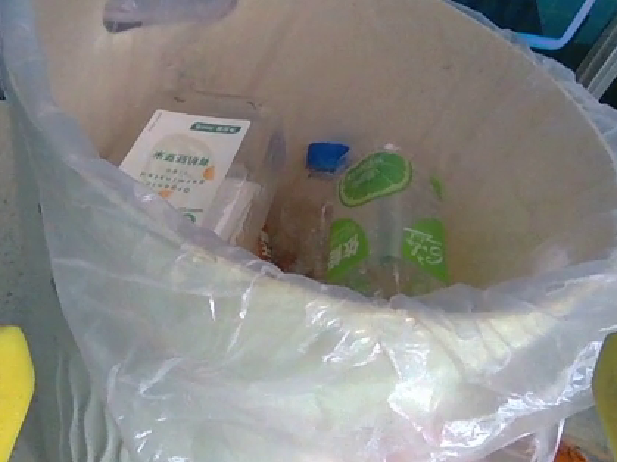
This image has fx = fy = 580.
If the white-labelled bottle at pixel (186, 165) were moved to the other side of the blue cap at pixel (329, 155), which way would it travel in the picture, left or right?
right
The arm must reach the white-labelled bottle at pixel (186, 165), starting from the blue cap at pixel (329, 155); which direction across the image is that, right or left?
left
